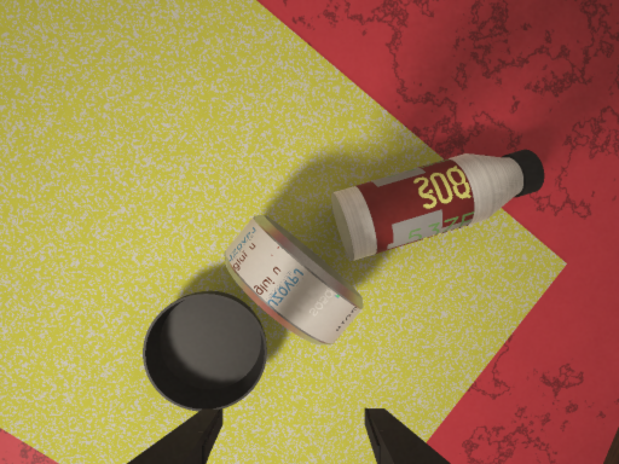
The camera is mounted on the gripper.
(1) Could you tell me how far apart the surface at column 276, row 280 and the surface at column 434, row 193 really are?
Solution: ~0.111 m
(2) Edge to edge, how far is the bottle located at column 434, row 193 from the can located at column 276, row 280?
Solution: ~0.013 m
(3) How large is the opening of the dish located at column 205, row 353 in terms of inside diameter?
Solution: ~0.076 m
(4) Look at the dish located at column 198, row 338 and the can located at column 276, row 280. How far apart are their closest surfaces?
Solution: ~0.020 m
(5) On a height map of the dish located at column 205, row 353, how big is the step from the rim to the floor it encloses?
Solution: ~0.020 m
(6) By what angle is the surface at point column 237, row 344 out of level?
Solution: ~0 degrees
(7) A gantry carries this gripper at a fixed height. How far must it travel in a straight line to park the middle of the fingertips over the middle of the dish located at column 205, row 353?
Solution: ~0.055 m
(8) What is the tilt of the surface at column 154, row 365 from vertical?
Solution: ~8 degrees
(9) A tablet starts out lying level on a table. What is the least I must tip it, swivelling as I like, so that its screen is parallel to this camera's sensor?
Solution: ~7 degrees
